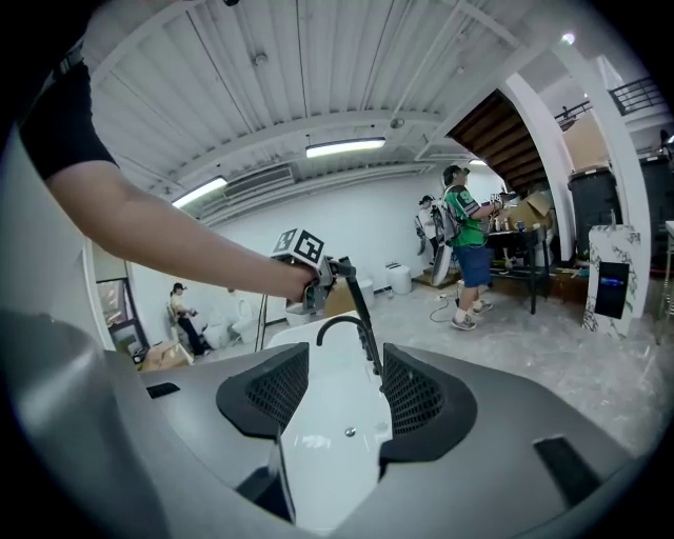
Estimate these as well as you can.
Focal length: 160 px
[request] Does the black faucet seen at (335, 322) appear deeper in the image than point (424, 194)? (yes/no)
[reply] no
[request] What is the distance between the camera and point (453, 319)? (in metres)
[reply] ~1.474 metres
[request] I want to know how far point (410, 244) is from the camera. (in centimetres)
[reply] ~357.0 centimetres
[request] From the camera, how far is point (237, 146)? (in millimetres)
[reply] ~1494 millimetres
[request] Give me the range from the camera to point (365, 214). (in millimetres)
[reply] ~3387 millimetres
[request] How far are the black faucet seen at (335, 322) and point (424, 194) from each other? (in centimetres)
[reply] ~414.7 centimetres
